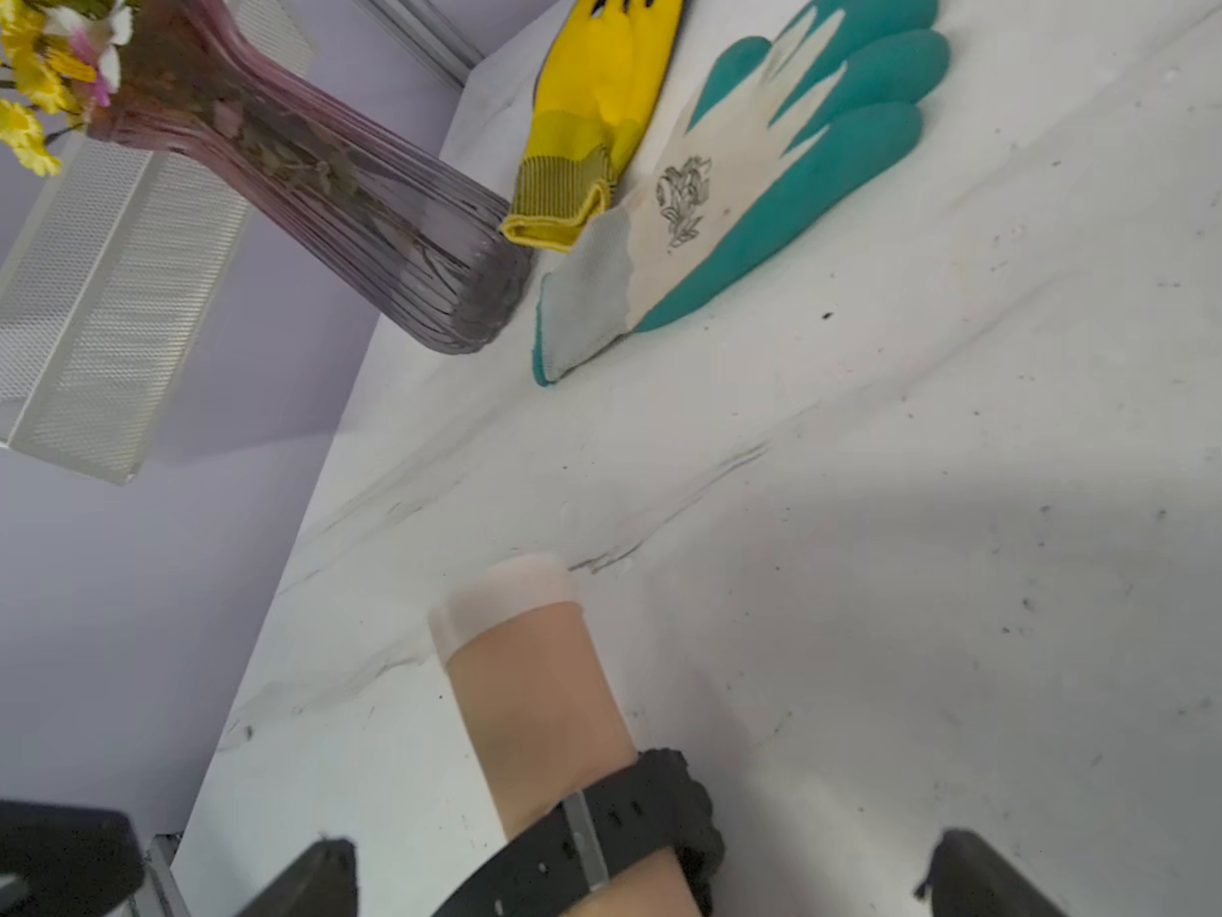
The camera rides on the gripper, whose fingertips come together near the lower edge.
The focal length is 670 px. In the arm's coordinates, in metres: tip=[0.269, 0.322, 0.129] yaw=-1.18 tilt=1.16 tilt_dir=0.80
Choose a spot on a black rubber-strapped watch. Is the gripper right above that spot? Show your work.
Black rubber-strapped watch: pixel (642, 812)
Going straight down, the gripper lands at: (944, 896)
Offset right in the picture ≈ -0.057 m
Offset up in the picture ≈ 0.017 m
Picture right, in the arm's axes = (cos(yaw), sin(yaw)) = (cos(-1.18), sin(-1.18)) = (0.381, -0.925)
Picture up, in the arm's axes = (-sin(yaw), cos(yaw)) = (0.925, 0.381)
Move = offset right × picture right + offset up × picture up = -0.057 × (0.381, -0.925) + 0.017 × (0.925, 0.381) = (-0.006, 0.059) m
New position = tip + move = (0.269, 0.322) + (-0.006, 0.059) = (0.263, 0.381) m
Length of the move = √((-0.006)² + 0.059²) = 0.059 m
Lined up (within 0.02 m)? 0.059 ≥ 0.02, so no
